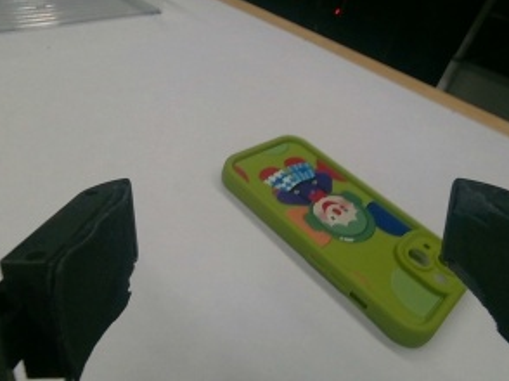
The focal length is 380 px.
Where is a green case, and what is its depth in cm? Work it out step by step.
Location: (362, 241)
Endpoints: (259, 145), (444, 316)
Apparent size = sqrt((444 - 259)**2 + (316 - 145)**2) = 252 px
Real size ~ 14.5 cm
Depth = focal length * real size / apparent size = 380 * 14.5 / 252 = 21.9 cm
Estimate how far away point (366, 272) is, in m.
0.19
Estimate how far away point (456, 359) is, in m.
0.18
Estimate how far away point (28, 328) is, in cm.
6.1
